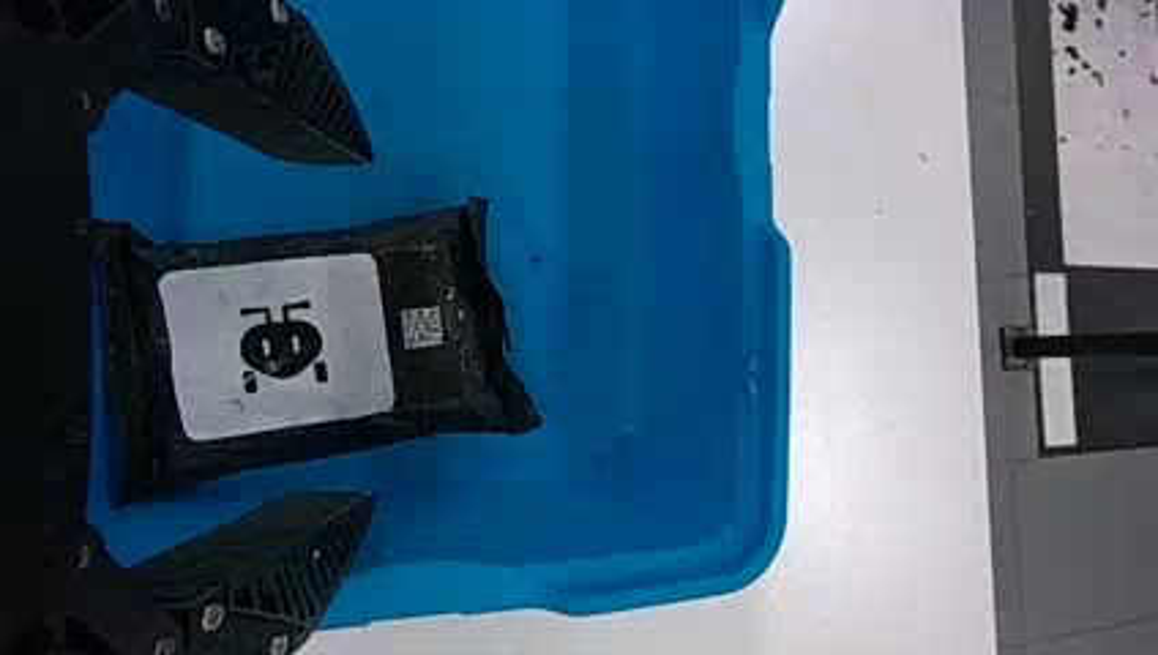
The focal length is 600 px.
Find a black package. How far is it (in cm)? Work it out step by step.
Pixel: (307, 347)
Endpoints: (109, 364), (502, 320)
Span in pixels = √((502 - 109)² + (364 - 320)²) = 395 px
Physical span ≈ 12.7 cm
Depth = focal length · physical span / span in pixels = 600 · 12.7 / 395 = 19.3 cm
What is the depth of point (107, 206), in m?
0.186
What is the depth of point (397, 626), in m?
0.224
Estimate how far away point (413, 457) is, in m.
0.230
